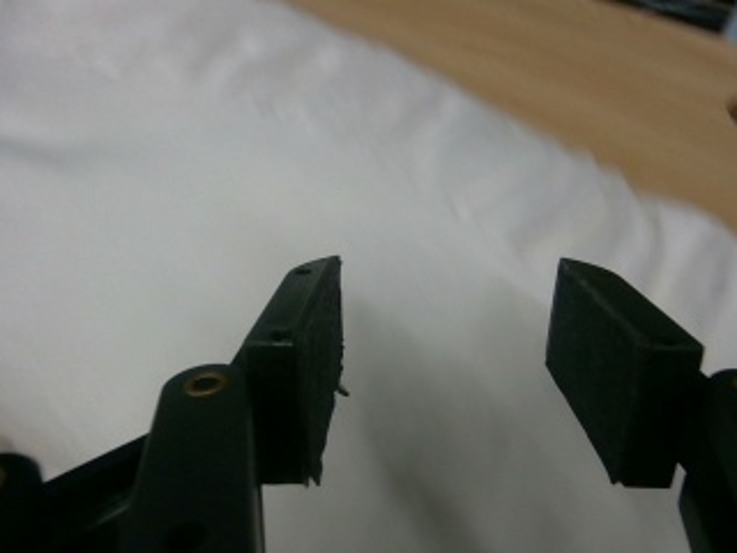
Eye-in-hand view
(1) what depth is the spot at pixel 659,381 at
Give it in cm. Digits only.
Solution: 7.0
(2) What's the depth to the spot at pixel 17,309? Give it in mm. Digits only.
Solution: 203
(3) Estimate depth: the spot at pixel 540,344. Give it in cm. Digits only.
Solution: 18.9
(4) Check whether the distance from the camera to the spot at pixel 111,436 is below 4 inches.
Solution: nope
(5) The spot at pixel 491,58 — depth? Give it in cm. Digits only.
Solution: 32.8
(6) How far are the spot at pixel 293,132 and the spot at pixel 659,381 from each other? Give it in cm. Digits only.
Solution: 24.3
